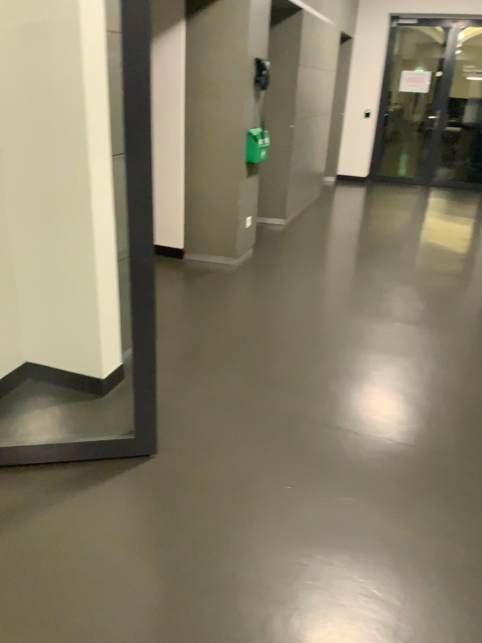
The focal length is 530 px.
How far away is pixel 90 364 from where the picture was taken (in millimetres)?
2607

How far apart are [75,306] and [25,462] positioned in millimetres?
724

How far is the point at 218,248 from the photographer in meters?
4.52

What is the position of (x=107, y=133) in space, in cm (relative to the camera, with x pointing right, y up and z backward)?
(-56, 77, -225)

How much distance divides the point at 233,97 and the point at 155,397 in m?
2.51

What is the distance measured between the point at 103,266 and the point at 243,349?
102 centimetres

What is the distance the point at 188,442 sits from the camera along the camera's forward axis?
231 cm

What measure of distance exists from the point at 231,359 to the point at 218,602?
153 cm

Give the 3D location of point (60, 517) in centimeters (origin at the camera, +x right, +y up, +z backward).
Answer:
(-63, -71, -188)

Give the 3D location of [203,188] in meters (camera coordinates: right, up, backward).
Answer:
(-0.30, 1.03, -4.35)

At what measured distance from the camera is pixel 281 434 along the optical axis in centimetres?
239

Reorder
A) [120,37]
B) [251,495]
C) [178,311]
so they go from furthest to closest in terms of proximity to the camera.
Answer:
1. [178,311]
2. [251,495]
3. [120,37]

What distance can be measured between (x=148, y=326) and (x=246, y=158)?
2.80 m

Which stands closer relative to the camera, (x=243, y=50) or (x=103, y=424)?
(x=103, y=424)

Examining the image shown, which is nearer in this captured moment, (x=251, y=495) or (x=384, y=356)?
(x=251, y=495)

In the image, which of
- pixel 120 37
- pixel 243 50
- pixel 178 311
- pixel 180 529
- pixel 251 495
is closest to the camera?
pixel 120 37

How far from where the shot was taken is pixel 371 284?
4246mm

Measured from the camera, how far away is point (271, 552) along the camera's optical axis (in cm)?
178

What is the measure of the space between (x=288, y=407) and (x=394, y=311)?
152 cm

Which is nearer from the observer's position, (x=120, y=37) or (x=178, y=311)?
(x=120, y=37)

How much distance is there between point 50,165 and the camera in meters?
2.22

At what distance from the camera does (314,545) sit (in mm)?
1816

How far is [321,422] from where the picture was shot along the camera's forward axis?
2494mm
